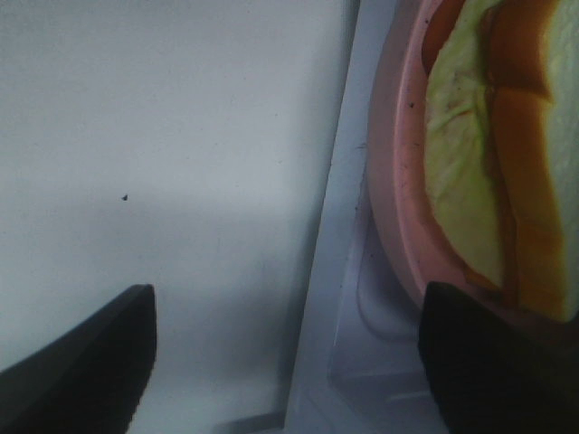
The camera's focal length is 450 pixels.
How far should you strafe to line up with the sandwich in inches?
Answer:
3.3 inches right
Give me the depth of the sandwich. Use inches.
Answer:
7.0 inches
